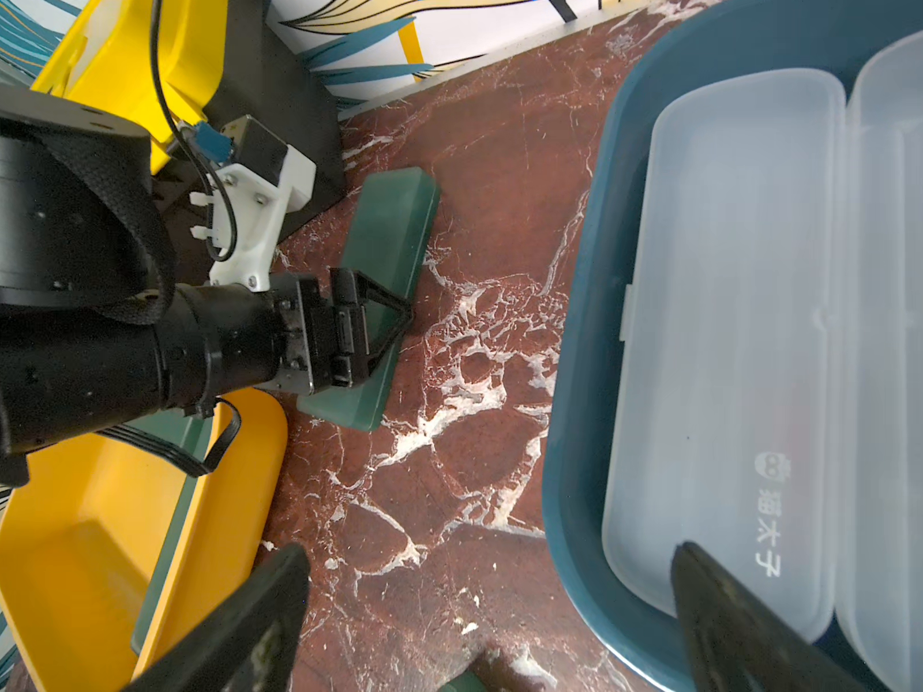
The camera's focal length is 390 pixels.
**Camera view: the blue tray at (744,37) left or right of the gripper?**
right

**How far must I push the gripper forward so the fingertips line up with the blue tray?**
14.6 cm

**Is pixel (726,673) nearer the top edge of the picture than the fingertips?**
no

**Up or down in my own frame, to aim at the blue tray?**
up

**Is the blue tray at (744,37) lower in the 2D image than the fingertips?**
no

